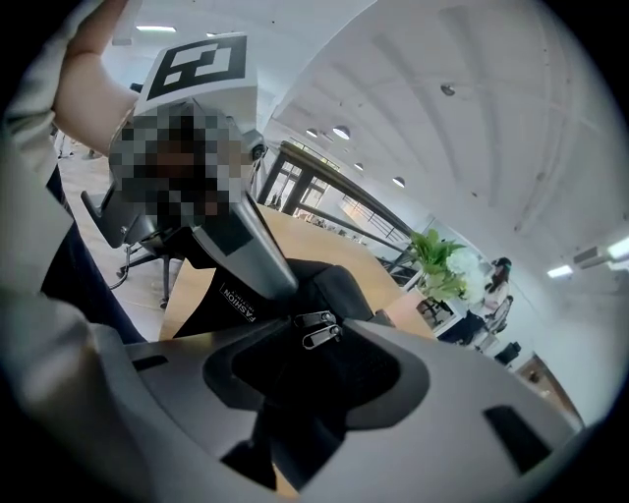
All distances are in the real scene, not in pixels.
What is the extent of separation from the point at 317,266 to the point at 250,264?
0.06m

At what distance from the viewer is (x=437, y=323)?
92.73 inches

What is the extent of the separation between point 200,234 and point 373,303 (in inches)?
18.01

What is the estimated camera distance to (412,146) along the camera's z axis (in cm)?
359.5

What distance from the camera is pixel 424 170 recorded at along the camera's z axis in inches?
170.41

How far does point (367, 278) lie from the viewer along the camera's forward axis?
0.53 meters

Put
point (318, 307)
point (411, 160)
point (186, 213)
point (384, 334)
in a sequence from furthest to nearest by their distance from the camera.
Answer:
1. point (411, 160)
2. point (318, 307)
3. point (186, 213)
4. point (384, 334)

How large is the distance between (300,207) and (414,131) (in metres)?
4.58

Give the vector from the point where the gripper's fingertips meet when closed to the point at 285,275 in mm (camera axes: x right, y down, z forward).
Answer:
(-16, -33, 3)

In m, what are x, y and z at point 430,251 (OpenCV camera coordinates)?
(0.280, 0.006, 0.309)

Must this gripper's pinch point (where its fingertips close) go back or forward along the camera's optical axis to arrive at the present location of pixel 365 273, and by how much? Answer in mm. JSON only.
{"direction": "forward", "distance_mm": 451}

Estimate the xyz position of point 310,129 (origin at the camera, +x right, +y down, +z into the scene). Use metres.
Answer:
(-0.228, -4.569, 4.781)

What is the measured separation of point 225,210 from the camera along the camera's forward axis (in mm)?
81

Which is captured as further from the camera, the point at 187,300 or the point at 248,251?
the point at 187,300

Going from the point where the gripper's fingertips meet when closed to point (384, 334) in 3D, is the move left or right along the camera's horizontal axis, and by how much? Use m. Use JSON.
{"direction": "right", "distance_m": 0.036}

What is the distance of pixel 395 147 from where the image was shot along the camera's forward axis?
4122 mm

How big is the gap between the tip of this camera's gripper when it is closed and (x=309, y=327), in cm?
1.2

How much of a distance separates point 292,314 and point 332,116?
5.89m

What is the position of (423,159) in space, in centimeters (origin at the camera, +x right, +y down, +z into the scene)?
(353.5, -294.0, 384.0)

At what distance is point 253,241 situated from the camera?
0.09 metres

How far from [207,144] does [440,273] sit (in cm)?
43.0

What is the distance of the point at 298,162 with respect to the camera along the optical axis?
23.50 inches

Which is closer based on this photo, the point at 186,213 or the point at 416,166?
the point at 186,213

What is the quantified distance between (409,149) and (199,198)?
5.79 m

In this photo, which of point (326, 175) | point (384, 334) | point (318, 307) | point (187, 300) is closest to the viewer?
point (384, 334)

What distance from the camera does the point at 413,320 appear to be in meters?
0.46

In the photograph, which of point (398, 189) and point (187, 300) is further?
point (398, 189)
